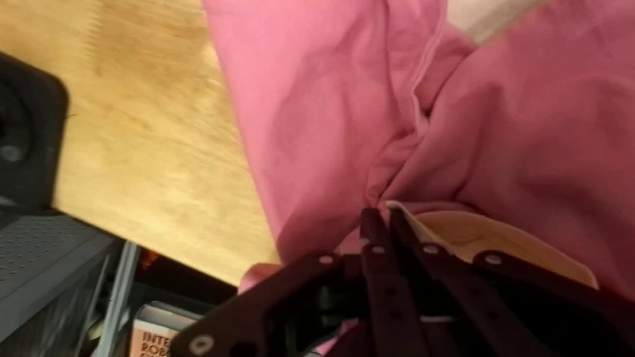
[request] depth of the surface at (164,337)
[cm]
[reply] roughly 69.5 centimetres
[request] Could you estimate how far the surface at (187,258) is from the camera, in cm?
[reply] roughly 23.6 centimetres
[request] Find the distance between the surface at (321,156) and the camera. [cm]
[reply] roughly 19.1 centimetres
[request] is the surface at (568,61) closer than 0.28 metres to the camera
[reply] yep
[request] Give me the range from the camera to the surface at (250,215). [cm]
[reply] roughly 22.0 centimetres
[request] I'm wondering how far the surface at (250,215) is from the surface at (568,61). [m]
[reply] roughly 0.177 metres
